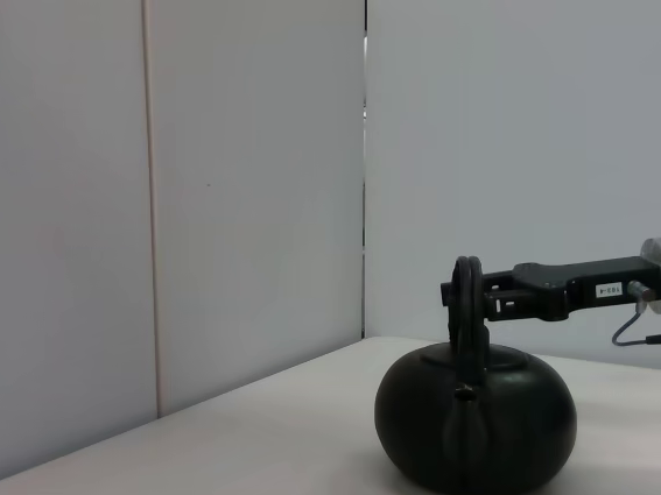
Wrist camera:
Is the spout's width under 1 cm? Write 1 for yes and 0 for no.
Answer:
0
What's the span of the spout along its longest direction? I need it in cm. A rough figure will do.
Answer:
5 cm
